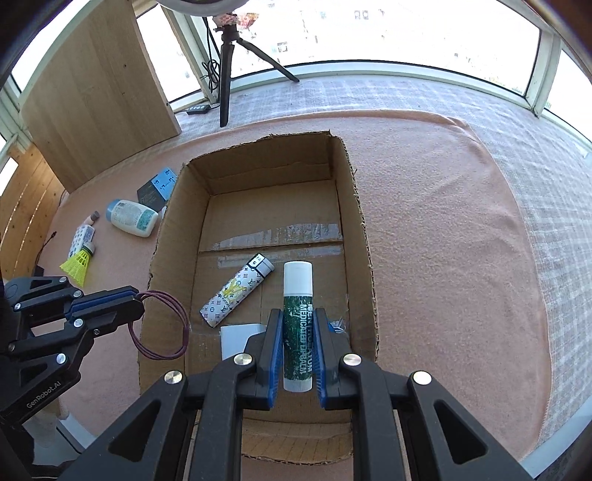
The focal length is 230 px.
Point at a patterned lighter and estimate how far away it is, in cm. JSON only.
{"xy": [237, 292], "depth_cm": 19.7}
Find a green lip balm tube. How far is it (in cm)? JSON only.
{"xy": [297, 296], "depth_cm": 11.6}
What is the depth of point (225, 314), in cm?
19.5
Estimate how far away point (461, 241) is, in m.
0.19
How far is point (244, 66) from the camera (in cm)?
37.8
